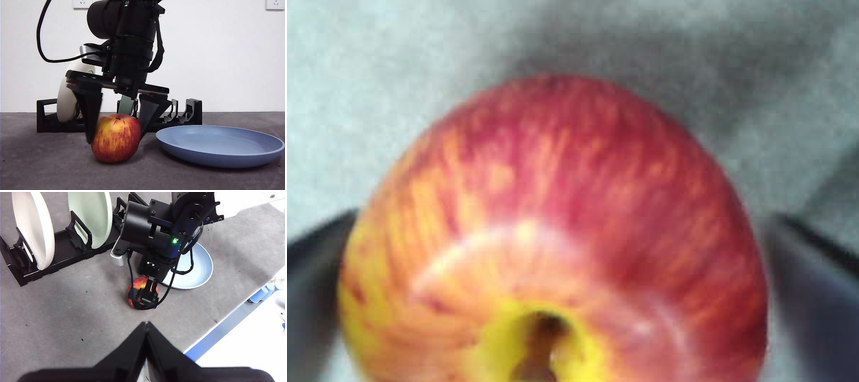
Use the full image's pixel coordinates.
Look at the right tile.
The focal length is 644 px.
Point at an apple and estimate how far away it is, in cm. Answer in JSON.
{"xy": [551, 260], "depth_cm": 8.9}
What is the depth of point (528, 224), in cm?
8.9
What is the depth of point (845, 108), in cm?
14.6
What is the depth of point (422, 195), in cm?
9.4
